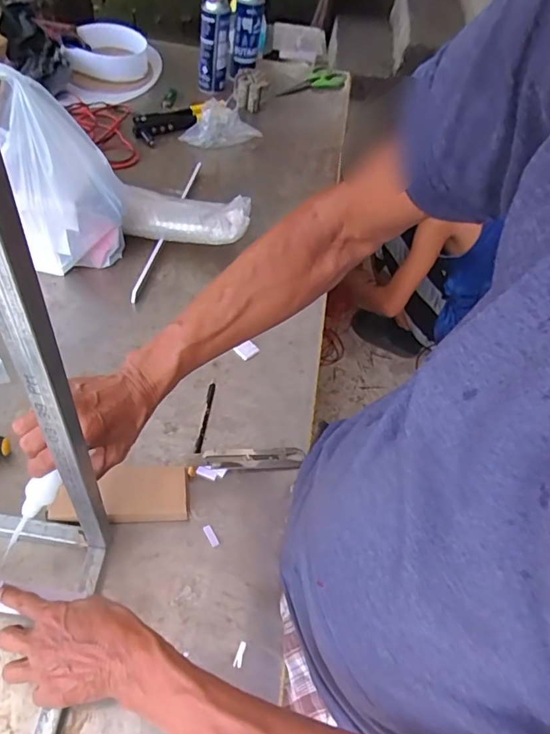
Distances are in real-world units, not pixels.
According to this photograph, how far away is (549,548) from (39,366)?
26.1 centimetres

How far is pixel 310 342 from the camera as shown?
29.27 inches

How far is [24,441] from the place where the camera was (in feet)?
1.239

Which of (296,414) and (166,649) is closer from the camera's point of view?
(166,649)

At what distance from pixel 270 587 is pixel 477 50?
47.7 centimetres

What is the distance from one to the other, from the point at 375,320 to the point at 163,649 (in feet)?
5.264

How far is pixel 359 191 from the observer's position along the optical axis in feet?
1.361

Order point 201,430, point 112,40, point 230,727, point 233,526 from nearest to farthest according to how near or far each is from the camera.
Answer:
point 230,727 < point 233,526 < point 201,430 < point 112,40

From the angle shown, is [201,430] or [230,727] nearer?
[230,727]

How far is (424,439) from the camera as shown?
299mm

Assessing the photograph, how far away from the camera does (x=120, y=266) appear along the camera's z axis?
789 mm

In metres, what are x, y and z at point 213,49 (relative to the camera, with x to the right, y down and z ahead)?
(-0.153, -0.711, 1.144)

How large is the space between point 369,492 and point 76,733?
0.351 meters

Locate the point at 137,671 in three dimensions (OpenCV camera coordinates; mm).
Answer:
(-105, 234, 325)

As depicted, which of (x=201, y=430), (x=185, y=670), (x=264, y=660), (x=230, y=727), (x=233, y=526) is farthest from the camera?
(x=201, y=430)

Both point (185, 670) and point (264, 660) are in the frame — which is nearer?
point (185, 670)

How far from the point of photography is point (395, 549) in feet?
0.985

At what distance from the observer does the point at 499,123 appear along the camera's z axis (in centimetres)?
29.4

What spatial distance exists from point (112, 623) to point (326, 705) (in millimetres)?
202

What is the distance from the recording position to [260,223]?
975mm

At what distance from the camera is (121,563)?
475mm

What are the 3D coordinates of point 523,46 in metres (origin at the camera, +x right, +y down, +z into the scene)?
(0.116, -0.153, 0.269)

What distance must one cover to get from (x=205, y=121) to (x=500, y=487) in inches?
39.51
